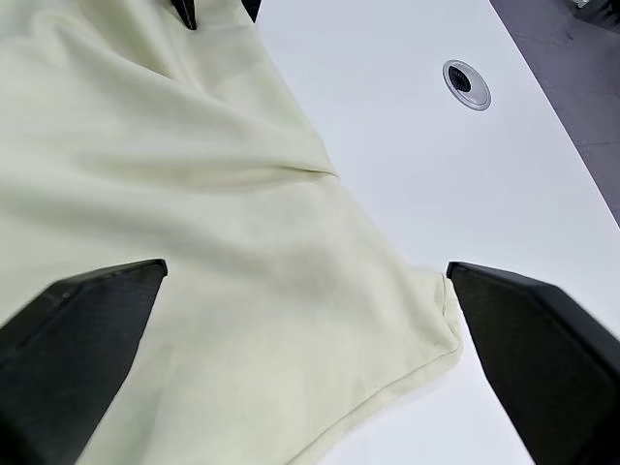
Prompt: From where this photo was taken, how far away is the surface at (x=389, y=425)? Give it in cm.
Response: 15.8

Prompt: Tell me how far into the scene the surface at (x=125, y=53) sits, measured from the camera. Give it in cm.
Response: 17.4

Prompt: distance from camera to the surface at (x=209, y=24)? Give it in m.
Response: 0.202

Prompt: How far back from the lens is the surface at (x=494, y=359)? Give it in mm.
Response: 76

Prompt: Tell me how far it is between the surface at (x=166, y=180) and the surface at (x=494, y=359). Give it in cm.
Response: 15.9

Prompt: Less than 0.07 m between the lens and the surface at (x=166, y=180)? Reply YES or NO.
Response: NO

